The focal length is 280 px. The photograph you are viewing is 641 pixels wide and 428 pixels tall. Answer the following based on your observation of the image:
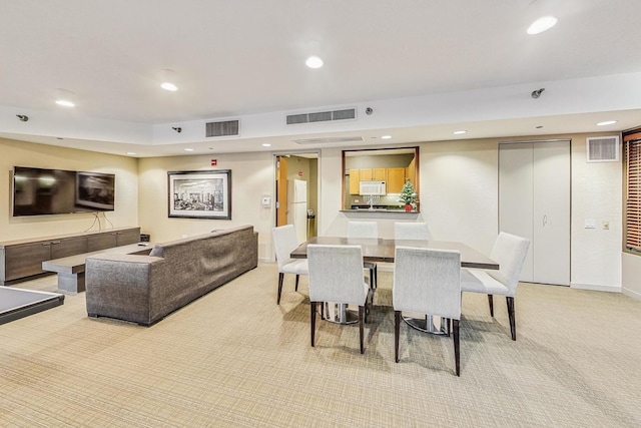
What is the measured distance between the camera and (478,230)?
447cm

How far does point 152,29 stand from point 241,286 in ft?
10.5

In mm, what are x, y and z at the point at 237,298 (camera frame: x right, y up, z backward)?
(-1084, -1104, -3629)

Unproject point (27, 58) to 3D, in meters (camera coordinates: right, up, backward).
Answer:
(-2.61, 1.38, -2.46)

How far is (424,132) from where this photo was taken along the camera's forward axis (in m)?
3.92

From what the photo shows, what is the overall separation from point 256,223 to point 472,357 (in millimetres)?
4312

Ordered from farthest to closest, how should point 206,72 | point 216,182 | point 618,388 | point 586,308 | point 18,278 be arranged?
point 216,182
point 18,278
point 586,308
point 206,72
point 618,388

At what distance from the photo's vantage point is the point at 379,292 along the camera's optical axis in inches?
153

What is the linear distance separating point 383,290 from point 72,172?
5.82m

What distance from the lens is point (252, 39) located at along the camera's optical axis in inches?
86.0

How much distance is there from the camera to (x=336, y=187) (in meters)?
5.12

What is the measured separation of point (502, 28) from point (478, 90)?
4.17ft

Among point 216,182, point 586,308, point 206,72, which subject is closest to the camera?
point 206,72

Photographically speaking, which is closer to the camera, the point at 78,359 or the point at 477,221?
the point at 78,359

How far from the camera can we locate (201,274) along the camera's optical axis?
360cm

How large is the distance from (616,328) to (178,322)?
178 inches

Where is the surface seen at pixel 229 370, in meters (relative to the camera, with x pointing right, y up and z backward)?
(-0.70, -1.21, -2.14)

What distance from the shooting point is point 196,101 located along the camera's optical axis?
3.63 m

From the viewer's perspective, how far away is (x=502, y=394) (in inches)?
74.0

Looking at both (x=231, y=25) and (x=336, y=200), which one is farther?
(x=336, y=200)

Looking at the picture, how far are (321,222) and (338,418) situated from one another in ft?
12.2

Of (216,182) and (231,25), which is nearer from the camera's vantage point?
(231,25)

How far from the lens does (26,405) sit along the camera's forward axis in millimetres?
1750
